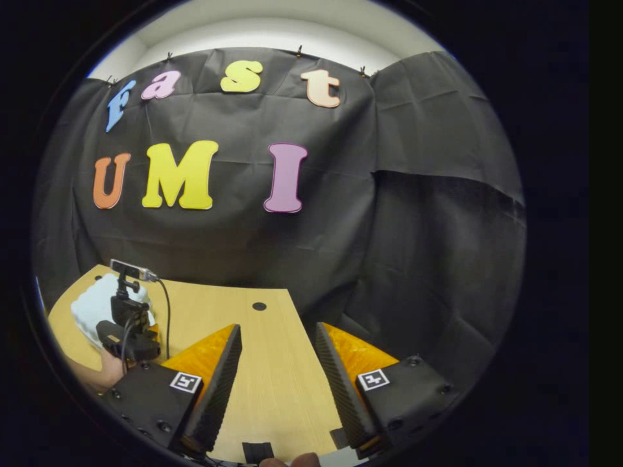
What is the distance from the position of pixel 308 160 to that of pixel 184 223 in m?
0.574

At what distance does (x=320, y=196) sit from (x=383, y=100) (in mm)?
737

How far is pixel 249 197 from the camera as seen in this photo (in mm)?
733

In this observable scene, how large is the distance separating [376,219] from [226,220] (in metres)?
0.686

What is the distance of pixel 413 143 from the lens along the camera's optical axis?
73.7cm

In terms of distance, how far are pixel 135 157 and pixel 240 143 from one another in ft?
1.616

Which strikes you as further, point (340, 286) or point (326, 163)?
point (340, 286)

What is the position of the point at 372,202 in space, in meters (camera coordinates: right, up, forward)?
(0.301, 0.171, 0.955)

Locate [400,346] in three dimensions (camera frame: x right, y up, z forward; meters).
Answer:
(0.455, -0.599, 0.770)

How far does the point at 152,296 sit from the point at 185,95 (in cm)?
100.6

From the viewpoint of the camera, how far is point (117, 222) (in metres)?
0.610

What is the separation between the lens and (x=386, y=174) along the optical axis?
90.1cm

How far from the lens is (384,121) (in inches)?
33.51

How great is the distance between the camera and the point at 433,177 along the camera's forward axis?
2.281ft

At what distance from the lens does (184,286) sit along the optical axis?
71.9cm

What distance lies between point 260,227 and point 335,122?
63.3 centimetres

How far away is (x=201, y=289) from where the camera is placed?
0.729m

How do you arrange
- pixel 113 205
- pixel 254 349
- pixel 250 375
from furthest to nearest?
pixel 113 205 > pixel 254 349 > pixel 250 375

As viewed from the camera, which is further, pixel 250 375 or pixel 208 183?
pixel 208 183

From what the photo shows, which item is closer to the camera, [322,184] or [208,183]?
[208,183]

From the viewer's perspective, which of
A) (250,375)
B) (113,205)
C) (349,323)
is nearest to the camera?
(250,375)

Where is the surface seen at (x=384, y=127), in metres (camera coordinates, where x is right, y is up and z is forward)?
(0.392, 0.599, 0.859)

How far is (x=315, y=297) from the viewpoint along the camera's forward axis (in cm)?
96.8
